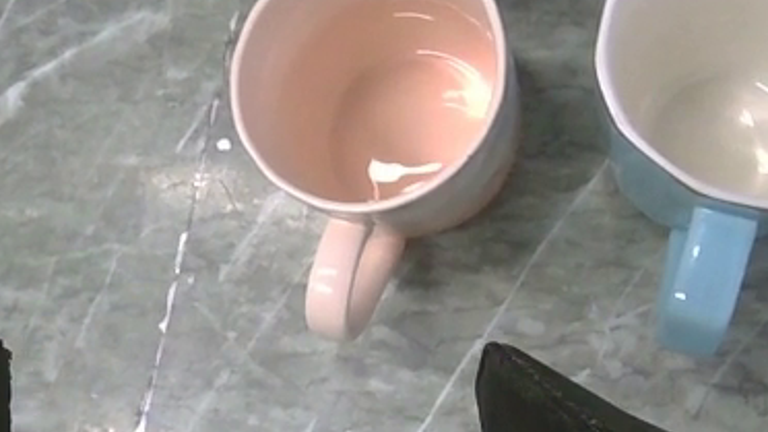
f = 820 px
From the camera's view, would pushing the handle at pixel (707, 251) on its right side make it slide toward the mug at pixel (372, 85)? yes
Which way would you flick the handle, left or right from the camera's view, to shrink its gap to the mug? left
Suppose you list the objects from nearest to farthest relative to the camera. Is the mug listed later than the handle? yes
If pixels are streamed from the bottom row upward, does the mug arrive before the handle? no
